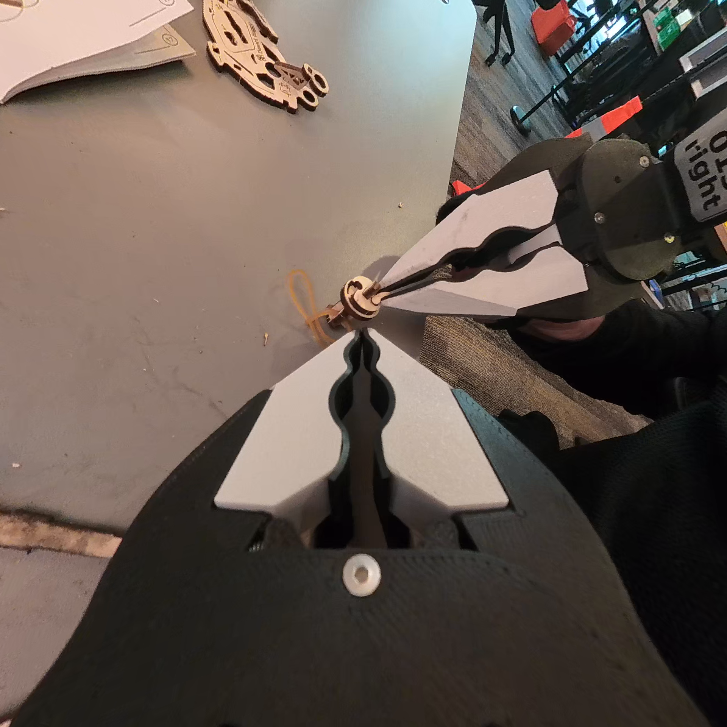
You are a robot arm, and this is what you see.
need distance the surface at 61,33 to the grey table at pixel 157,236
Use inches. Answer in JSON. Answer: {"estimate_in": 3.1}
need distance the surface at 294,119 to the surface at 350,433
Use inches. Answer in JSON. Answer: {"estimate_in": 7.5}
need distance the surface at 651,18 to the wooden wheel assembly at pixel 356,301
Use inches. Answer in JSON. Answer: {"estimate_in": 155.1}
